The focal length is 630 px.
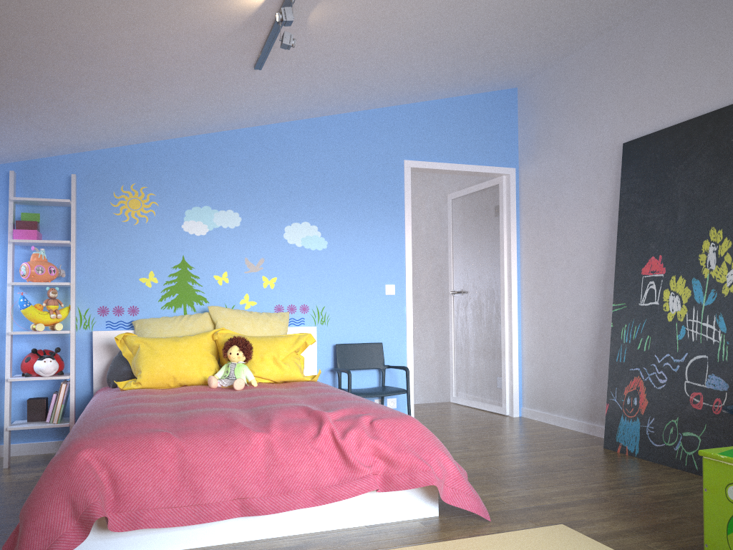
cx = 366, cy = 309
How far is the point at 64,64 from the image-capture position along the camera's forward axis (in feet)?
9.30

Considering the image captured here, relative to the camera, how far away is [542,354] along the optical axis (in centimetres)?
516

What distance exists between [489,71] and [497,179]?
42.5 inches

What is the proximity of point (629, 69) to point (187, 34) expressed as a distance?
292 centimetres

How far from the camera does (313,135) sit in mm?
4843

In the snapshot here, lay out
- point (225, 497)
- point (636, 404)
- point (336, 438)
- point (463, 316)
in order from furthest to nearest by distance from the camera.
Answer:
point (463, 316) > point (636, 404) > point (336, 438) > point (225, 497)

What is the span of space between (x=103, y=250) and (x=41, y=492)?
2397 millimetres

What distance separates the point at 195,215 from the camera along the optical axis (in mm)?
4546

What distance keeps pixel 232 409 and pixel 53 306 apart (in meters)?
1.82

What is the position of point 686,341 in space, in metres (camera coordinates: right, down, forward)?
(1.81, 0.18, 3.59)

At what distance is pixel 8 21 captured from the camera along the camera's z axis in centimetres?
235

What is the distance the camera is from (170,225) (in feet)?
14.7

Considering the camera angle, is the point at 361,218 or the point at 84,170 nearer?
the point at 84,170

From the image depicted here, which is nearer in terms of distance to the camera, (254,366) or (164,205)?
(254,366)

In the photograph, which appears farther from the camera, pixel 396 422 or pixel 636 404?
pixel 636 404

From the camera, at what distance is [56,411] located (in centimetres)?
392

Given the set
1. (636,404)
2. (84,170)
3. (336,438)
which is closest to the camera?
(336,438)

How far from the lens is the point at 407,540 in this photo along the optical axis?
2518 millimetres

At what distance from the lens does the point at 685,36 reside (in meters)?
3.77

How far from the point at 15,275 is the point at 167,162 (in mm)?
1258

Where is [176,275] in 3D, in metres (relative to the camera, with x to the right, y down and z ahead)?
(-1.35, -0.25, 4.50)

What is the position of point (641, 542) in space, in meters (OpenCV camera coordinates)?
(1.07, 0.90, 2.46)

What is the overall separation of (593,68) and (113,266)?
12.0 ft
